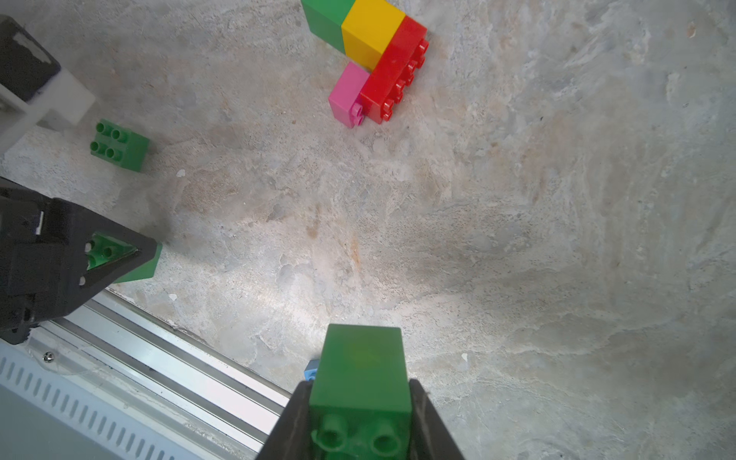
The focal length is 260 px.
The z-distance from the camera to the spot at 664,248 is 21 centimeters.
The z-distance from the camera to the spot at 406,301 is 23 centimeters.
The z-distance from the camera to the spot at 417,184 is 23 centimeters.
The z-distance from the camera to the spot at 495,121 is 22 centimeters.
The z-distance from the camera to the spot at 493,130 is 22 centimeters.
